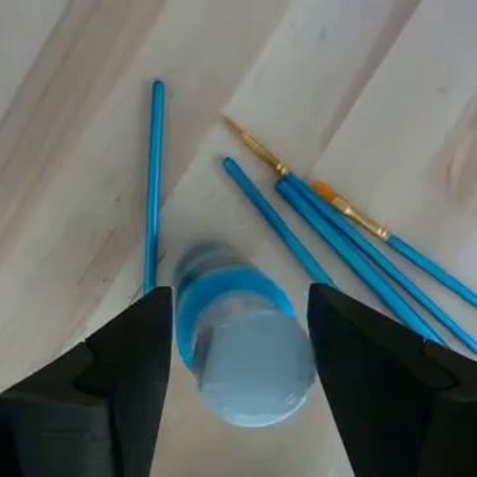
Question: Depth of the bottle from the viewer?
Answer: 9.1 centimeters

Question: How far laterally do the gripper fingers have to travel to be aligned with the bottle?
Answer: left by 0.3 centimeters

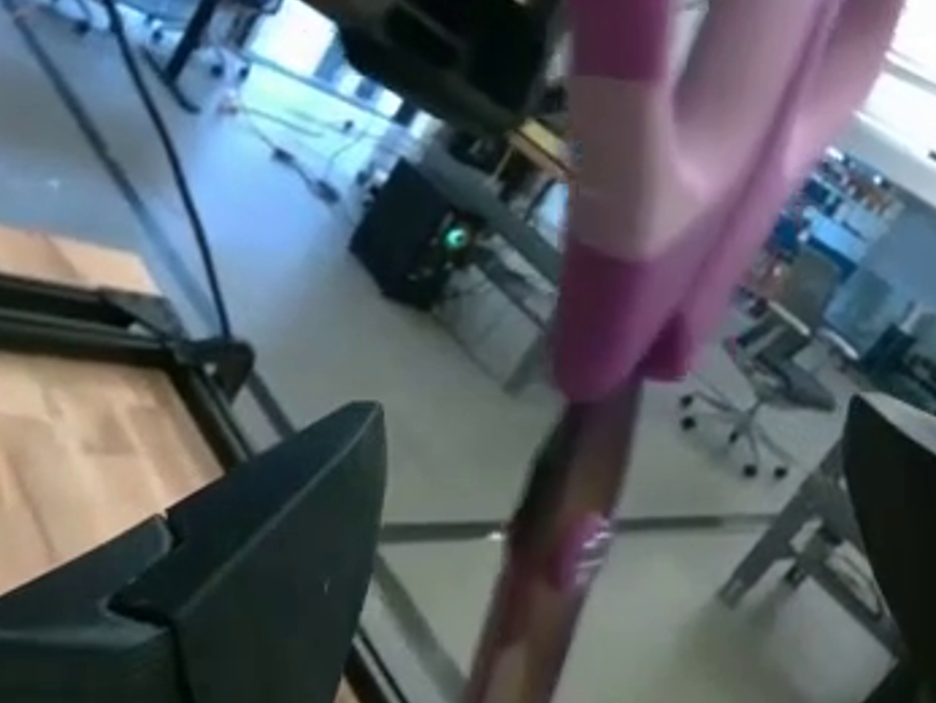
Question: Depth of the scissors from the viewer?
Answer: 8.8 centimeters

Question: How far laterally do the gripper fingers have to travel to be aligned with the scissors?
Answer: right by 0.4 centimeters

